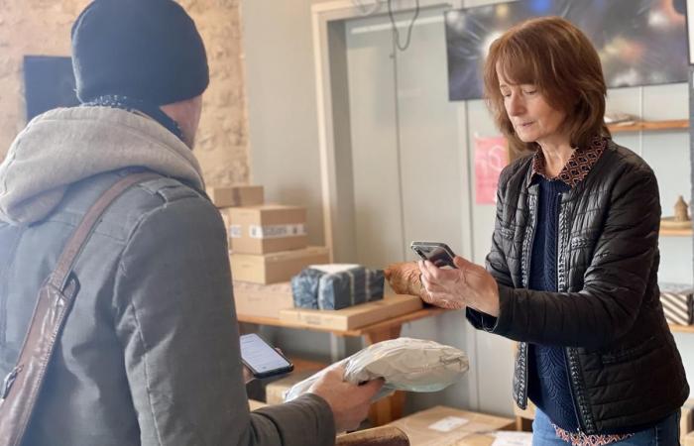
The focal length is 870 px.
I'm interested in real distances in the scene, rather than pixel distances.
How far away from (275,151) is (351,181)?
510 mm

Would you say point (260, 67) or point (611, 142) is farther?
point (260, 67)

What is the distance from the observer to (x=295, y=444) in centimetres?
123

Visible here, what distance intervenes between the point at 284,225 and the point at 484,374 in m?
1.26

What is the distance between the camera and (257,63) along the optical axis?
5.06m

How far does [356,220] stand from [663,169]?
179cm

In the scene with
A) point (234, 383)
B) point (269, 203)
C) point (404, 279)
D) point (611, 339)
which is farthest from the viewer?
point (269, 203)

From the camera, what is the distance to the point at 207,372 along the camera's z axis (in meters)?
1.11

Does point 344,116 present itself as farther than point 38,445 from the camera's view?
Yes

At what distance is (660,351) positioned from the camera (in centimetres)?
182

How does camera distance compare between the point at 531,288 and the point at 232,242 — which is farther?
the point at 232,242

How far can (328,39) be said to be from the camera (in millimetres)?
4719

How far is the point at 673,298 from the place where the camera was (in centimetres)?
339

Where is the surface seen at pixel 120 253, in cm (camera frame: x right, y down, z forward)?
(-29, 4, 111)

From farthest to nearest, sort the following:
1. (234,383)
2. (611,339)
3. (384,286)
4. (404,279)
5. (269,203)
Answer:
1. (269,203)
2. (384,286)
3. (404,279)
4. (611,339)
5. (234,383)

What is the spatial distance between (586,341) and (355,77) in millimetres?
3263

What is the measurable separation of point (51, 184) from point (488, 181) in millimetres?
3189

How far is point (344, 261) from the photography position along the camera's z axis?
4.84 metres

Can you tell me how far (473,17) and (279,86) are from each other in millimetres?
1367

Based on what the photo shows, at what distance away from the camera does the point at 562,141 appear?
1.91m

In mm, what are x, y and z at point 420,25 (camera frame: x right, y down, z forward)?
(378, -1011, 4461)

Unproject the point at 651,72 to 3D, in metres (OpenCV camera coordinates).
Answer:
(1.23, -0.60, 3.51)

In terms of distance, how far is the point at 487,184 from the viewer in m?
4.18
